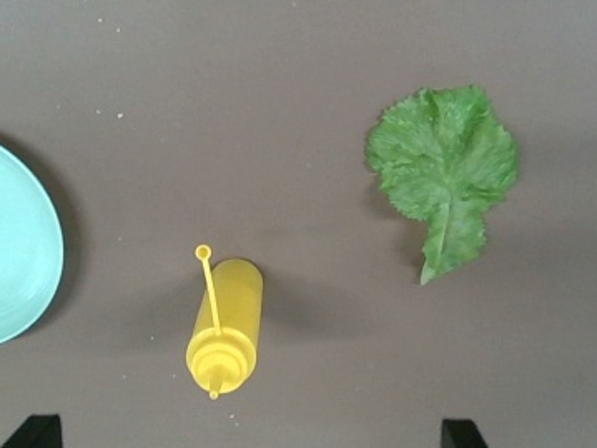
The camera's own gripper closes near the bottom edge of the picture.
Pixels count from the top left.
How much do the fingers need to go left or right to get in line with the lettuce at pixel (443, 162)?
(A) 13.3 cm to the right (B) 13.3 cm to the left
=> A
Along the approach axis only, how far from the fingertips to the lettuce at pixel (443, 162)?
(A) 114.4 cm (B) 37.8 cm (C) 65.8 cm
=> B
